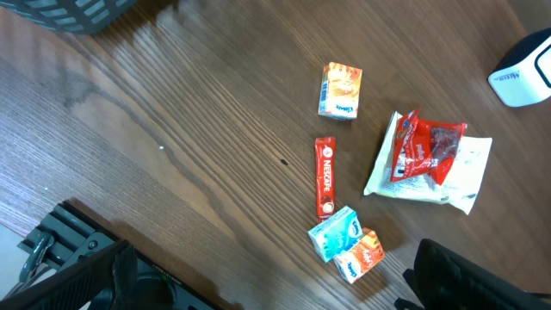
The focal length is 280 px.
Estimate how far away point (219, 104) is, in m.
0.38
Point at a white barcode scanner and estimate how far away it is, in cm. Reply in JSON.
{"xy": [519, 80], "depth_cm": 47.7}
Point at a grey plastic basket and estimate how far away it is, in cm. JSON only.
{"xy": [79, 16], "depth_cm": 26.8}
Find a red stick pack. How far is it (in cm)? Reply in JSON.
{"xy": [325, 143], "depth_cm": 41.4}
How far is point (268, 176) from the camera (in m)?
0.40
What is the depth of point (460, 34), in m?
0.49
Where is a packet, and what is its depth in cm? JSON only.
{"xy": [336, 235], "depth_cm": 39.9}
